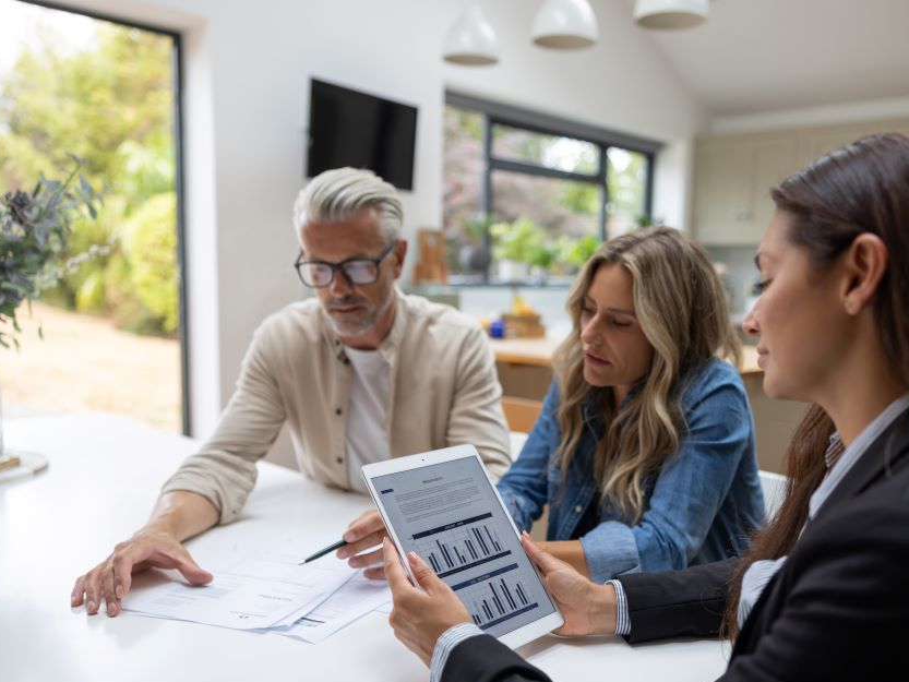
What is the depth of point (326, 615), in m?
1.115
